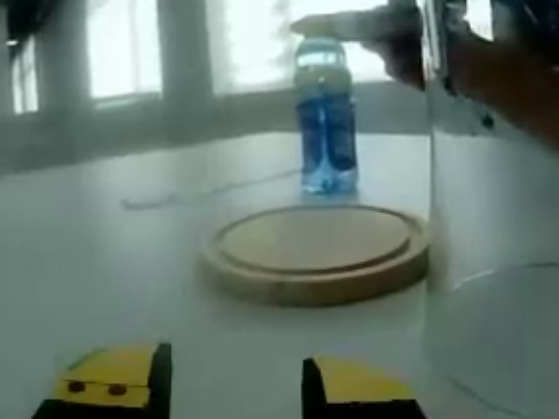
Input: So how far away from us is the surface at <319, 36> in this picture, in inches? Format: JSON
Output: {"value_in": 17.8}
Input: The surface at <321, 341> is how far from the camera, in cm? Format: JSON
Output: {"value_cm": 20.9}
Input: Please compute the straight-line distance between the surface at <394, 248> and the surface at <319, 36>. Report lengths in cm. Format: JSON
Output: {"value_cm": 28.9}
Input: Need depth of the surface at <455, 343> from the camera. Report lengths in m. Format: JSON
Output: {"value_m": 0.187}
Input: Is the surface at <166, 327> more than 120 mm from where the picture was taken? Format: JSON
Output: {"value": true}
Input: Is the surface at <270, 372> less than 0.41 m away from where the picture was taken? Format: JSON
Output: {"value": true}
